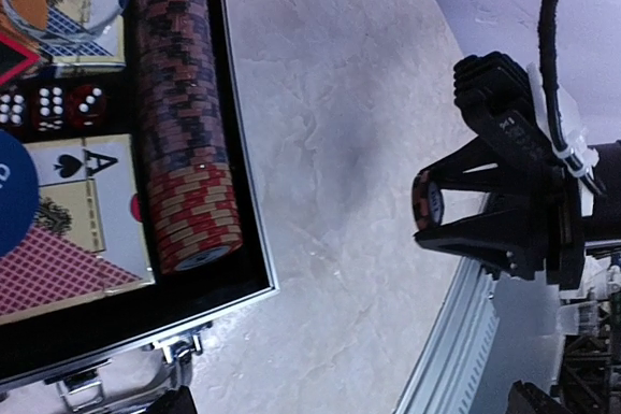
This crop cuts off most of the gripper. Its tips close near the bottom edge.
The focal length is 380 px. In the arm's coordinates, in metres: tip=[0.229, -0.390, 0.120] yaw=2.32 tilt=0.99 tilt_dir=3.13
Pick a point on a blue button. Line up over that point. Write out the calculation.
Blue button: at (17, 170)
Where the gripper would land: (185, 360)
Offset right in the picture ≈ -0.087 m
Offset up in the picture ≈ 0.073 m
Picture right, in the arm's axes = (cos(yaw), sin(yaw)) = (cos(2.32), sin(2.32)) = (-0.681, 0.732)
Picture up, in the arm's axes = (-sin(yaw), cos(yaw)) = (-0.732, -0.681)
Move = offset right × picture right + offset up × picture up = -0.087 × (-0.681, 0.732) + 0.073 × (-0.732, -0.681) = (0.006, -0.113) m
New position = tip + move = (0.229, -0.390) + (0.006, -0.113) = (0.235, -0.503) m
Distance to move = √(0.006² + (-0.113)²) = 0.113 m
Lined up before the move (within 0.02 m)? 0.113 ≥ 0.02, so no
